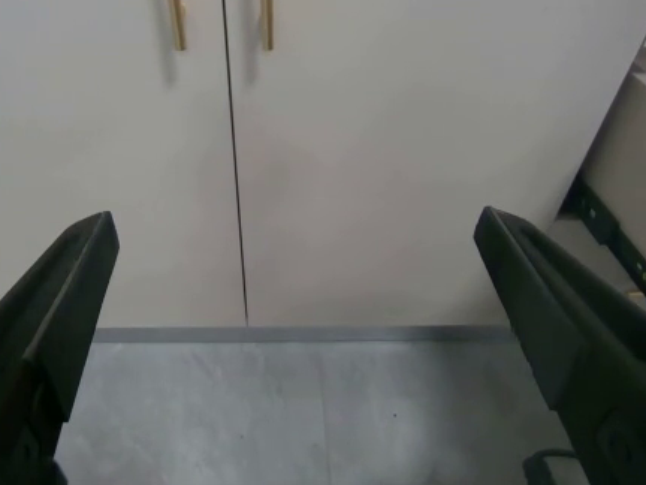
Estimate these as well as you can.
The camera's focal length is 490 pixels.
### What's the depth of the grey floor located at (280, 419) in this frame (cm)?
78.9 cm.

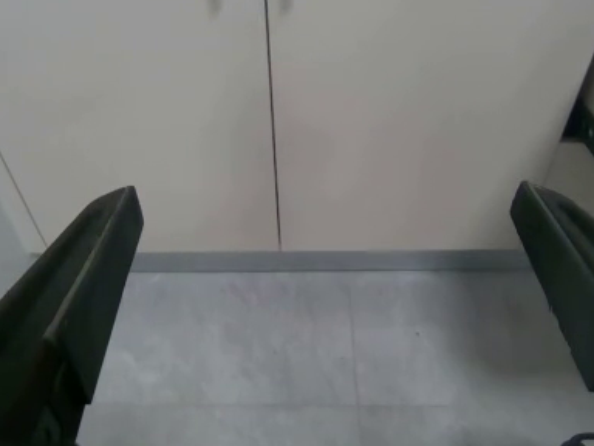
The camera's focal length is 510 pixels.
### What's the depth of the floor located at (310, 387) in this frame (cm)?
80.7 cm.

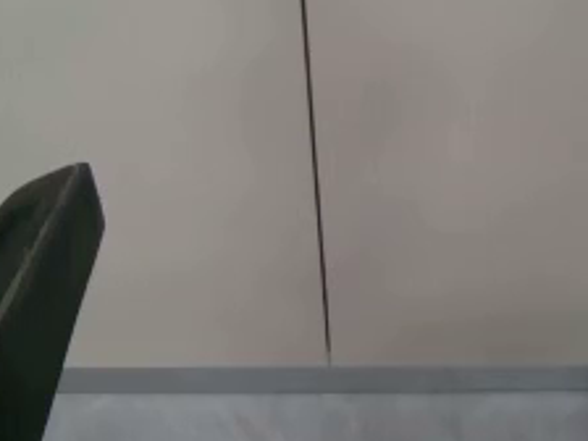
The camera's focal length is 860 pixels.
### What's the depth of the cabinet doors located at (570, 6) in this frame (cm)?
52.5 cm.

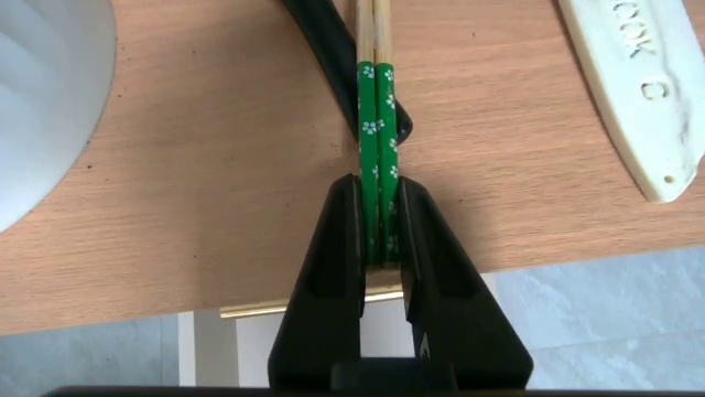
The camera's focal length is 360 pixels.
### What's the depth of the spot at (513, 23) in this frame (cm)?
15.2 cm.

